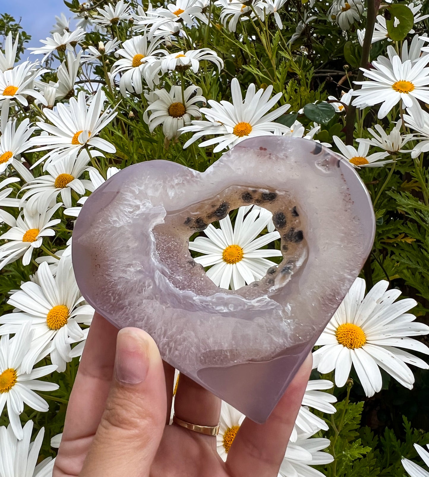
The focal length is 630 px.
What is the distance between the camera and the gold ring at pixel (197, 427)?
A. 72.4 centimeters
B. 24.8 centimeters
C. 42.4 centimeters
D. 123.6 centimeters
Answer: B.
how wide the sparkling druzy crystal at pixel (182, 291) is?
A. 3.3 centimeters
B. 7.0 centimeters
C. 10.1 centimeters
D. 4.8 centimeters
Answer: C.
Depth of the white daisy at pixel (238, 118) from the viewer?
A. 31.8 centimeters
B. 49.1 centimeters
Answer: A.
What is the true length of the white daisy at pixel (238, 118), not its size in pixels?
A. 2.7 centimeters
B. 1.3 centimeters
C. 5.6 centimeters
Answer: C.
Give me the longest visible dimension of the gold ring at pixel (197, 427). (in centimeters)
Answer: 1.9 centimeters.
